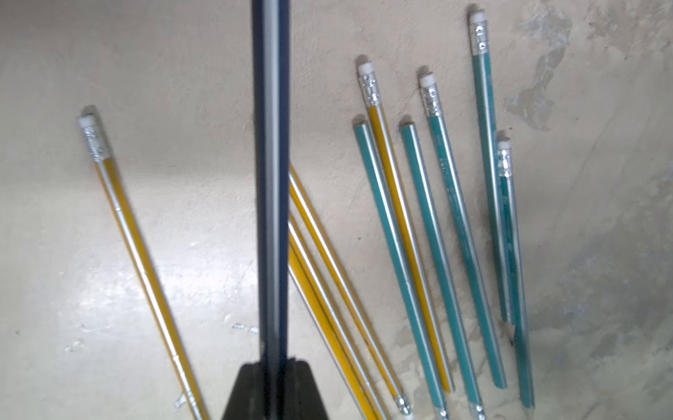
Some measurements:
Tell me the distance from the viewpoint to the dark pencil near (269, 87).
A. 0.056m
B. 0.113m
A
Pixel (138, 208) vs pixel (447, 379): is the first one nearer the camera?
A. No
B. Yes
B
From where this photo was taken, how far away is pixel (48, 99)?
A. 0.128m
B. 0.069m
C. 0.037m
D. 0.237m
A
How far does the camera sit from pixel (464, 199)?
A. 0.207m
B. 0.147m
A
0.1m — is pixel (115, 156) closer than that to the camera?
A. Yes
B. No
B
What's the distance to pixel (377, 287) from the camera position?
A. 0.309m
B. 0.203m
B
What's the camera depth reading for pixel (603, 220)?
A. 0.244m
B. 0.555m
C. 0.368m
D. 0.839m
A
What is the Euclidean distance between pixel (377, 287) and the dark pencil near (269, 87)?
A. 0.161m
B. 0.099m
C. 0.061m
A
